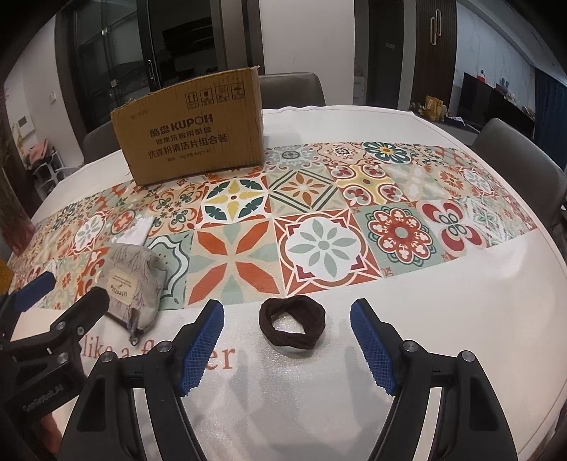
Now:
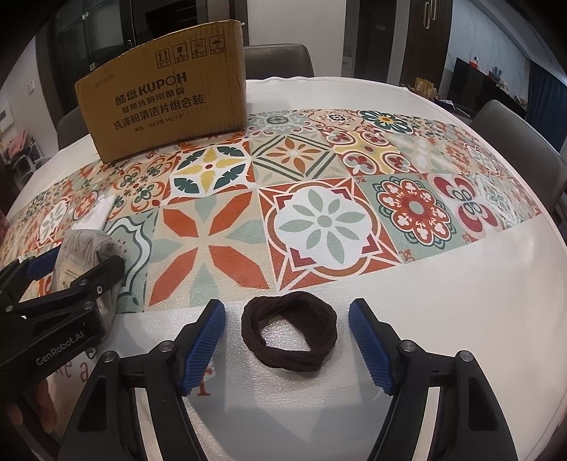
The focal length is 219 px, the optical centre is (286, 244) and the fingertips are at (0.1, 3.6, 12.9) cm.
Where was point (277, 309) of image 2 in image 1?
[283, 307]
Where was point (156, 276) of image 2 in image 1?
[194, 283]
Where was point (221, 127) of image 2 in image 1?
[242, 161]
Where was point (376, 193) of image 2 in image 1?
[367, 221]
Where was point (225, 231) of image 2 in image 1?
[248, 251]
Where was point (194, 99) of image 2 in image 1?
[220, 138]
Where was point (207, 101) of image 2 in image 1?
[230, 140]
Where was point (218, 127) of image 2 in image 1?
[239, 162]
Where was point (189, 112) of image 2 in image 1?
[215, 148]
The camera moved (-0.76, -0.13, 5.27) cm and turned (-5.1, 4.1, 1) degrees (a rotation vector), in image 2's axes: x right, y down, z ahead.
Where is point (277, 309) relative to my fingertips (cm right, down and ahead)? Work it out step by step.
Match in image 1: (283, 307)
Lens distortion: small
Without the rotation = (283, 307) rotated by (5.1, -4.1, -1) degrees = (268, 287)
Shift in y = 287 - 309 = -22 px
Pixels from centre = 287 - 244 = 43 px
Depth = (focal length * move down - pixels from centre * move ahead) / shift = (219 * (-0.13) - 43 * 5.27) / (-22) = (-28.47 - 226.61) / (-22) = -255.08 / (-22) = 11.6 cm
Right of the camera: about -0.5 cm
Down from the camera: about 3.6 cm
From the fingertips = (right, down, depth) - fingertips = (-0.5, 3.6, 11.6) - (0.1, 3.6, 12.9) = (-0.6, 0.0, -1.3) cm
If I closed now, would that point be between the fingertips? yes
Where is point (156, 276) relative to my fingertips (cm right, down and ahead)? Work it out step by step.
Match in image 1: (194, 283)
Lens distortion: too large to triangulate
Depth by eye: about 13.5 cm
Right of the camera: about -9.3 cm
Down from the camera: about 2.3 cm
From the fingertips = (right, down, depth) - fingertips = (-9.3, 2.3, 13.5) - (0.1, 3.6, 12.9) = (-9.4, -1.3, 0.6) cm
If I closed now, would that point be between the fingertips? no
